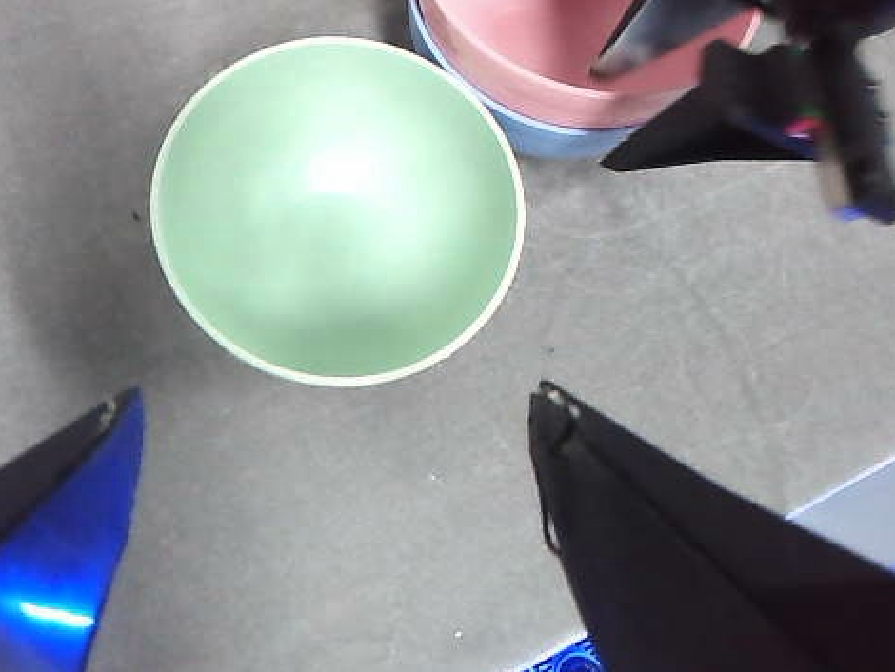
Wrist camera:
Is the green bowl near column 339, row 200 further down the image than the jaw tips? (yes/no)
No.
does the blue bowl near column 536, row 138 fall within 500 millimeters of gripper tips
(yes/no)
Yes.
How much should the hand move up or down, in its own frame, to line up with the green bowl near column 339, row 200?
58 millimeters down.
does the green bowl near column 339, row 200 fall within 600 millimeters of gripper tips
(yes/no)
Yes.
